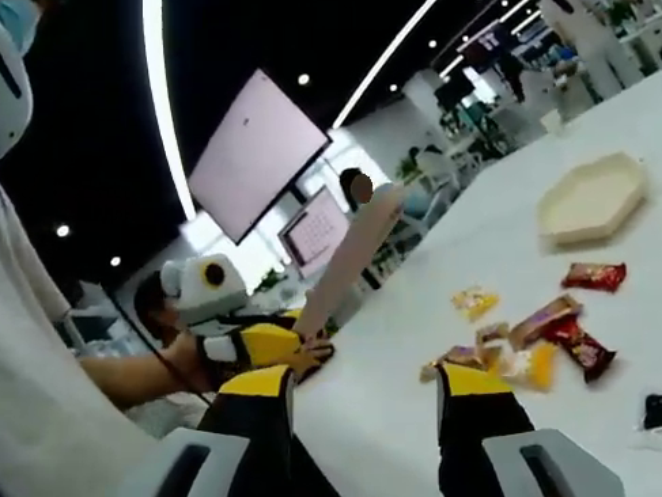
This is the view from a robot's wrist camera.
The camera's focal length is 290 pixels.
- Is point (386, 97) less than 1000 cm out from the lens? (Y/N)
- Y
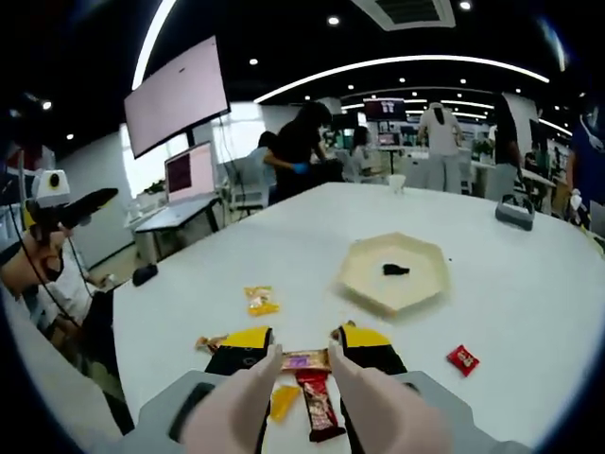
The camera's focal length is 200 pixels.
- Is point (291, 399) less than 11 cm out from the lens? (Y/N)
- N
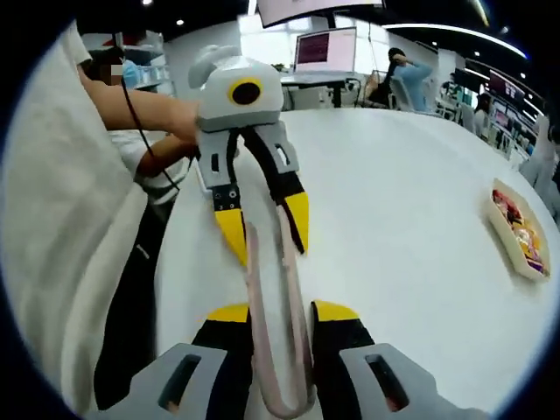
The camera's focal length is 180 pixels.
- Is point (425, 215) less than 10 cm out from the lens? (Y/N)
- N
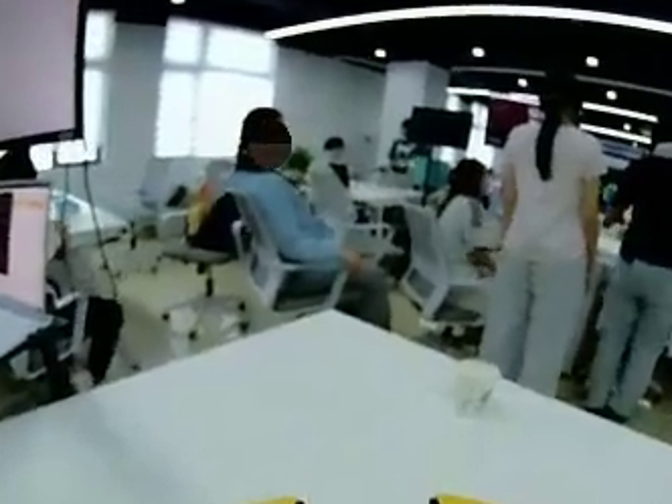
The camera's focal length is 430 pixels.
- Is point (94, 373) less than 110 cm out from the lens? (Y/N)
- N
